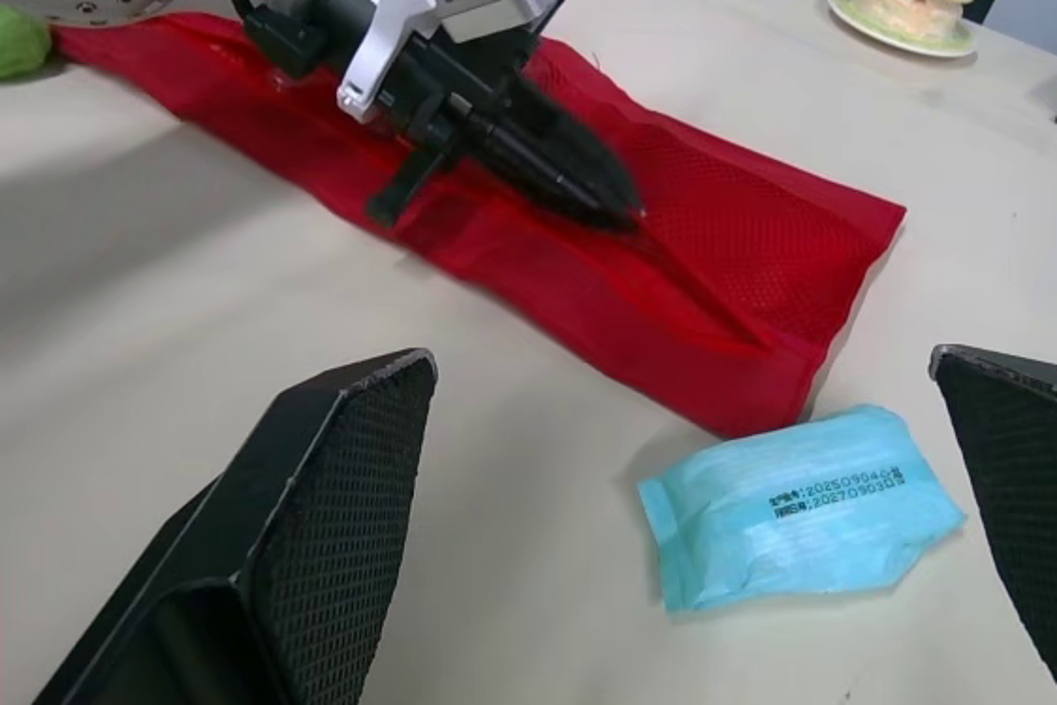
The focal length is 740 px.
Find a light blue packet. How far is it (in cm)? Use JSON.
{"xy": [824, 506], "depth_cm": 21.1}
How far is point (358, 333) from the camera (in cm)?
24.1
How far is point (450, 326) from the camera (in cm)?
25.1
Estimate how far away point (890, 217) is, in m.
0.359
